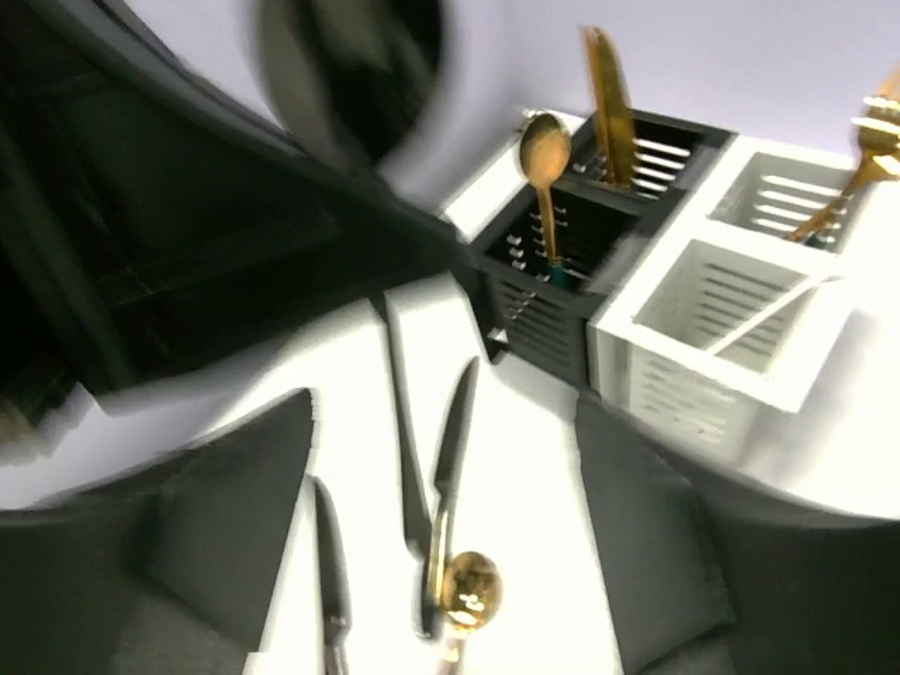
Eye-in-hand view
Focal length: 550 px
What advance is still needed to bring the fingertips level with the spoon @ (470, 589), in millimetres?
about 18 millimetres

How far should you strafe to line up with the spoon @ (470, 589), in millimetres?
right: 11 millimetres

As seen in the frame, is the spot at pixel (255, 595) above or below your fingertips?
below

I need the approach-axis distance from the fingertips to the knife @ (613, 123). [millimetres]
about 302 millimetres

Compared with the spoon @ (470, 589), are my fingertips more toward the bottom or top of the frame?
top

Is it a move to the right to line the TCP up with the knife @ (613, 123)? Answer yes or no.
yes

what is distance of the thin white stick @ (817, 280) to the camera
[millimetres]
about 295 millimetres

